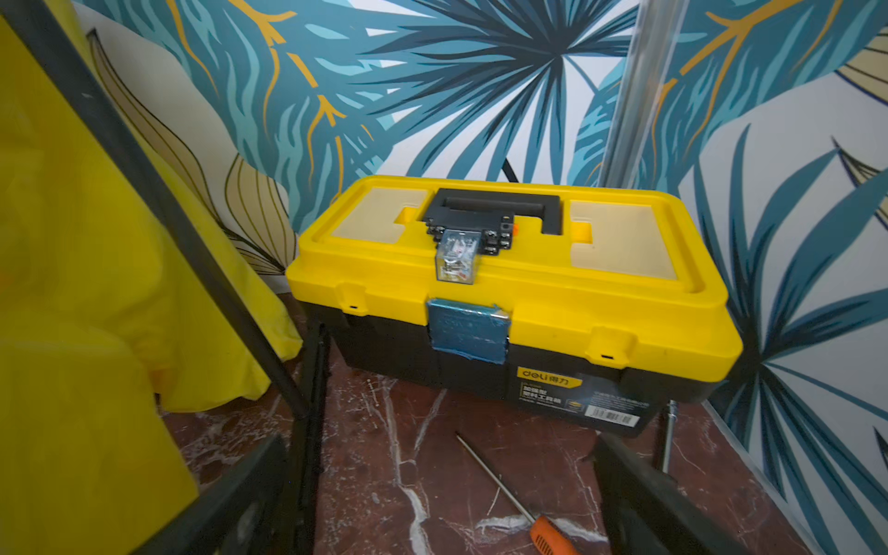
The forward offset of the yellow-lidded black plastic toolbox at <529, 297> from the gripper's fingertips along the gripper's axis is 14 cm.
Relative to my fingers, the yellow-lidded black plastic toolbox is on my right.
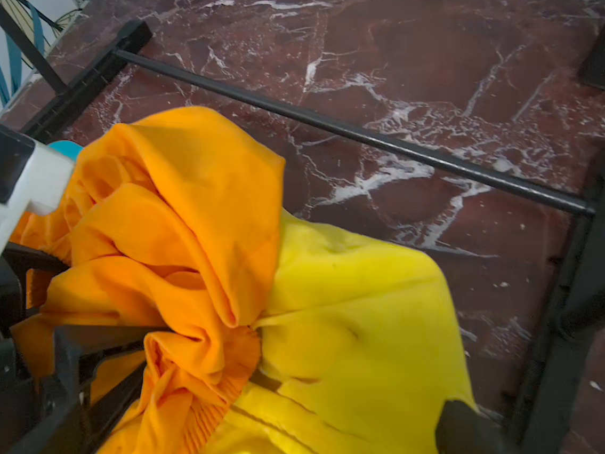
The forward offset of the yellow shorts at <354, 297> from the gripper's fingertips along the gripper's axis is 10 cm.
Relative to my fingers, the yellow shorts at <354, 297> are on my right.
